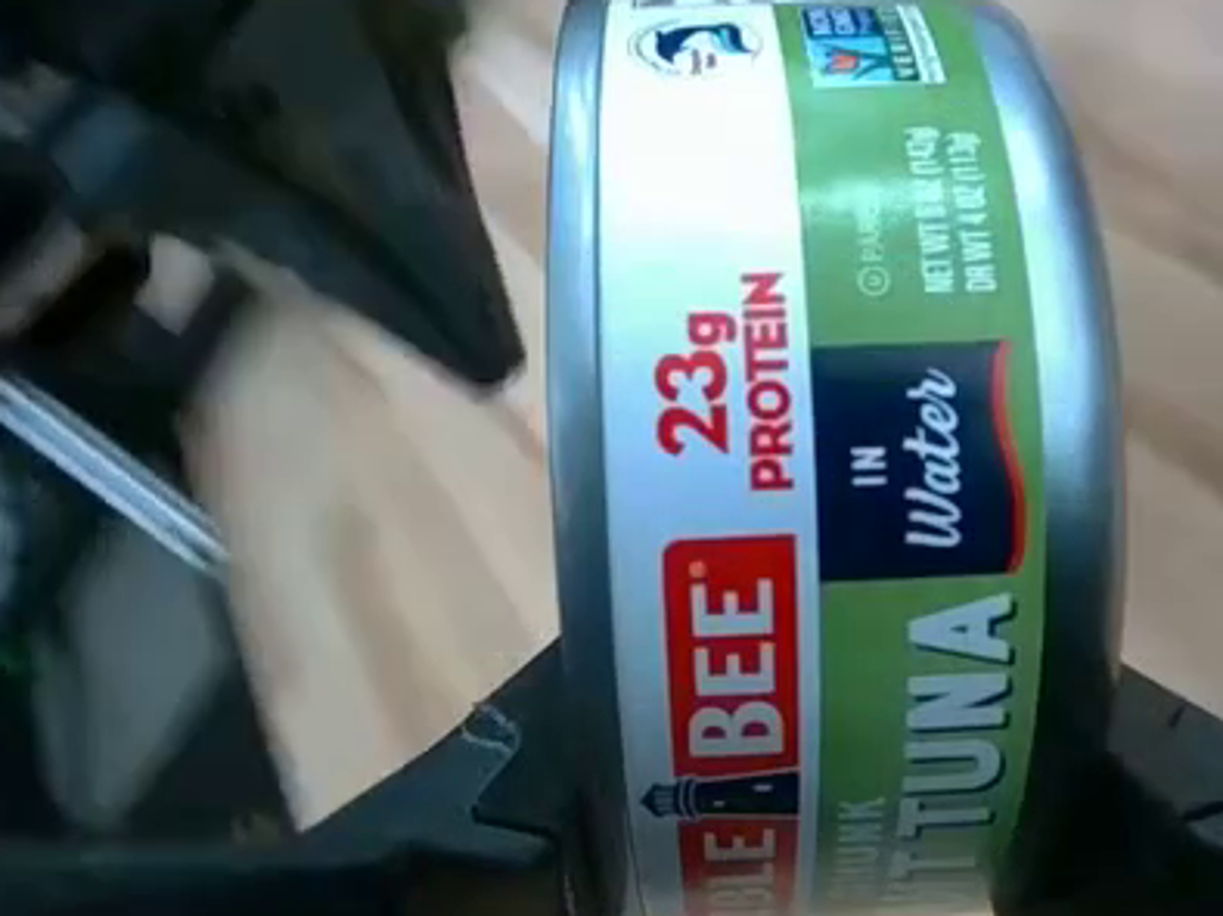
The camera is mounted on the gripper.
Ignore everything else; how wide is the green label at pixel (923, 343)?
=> Around 0.5 inches.
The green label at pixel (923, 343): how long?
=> Around 2.6 inches.
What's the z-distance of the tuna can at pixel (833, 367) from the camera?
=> Around 2.3 inches.
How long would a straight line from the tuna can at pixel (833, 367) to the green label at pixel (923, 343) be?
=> Around 0.2 inches.
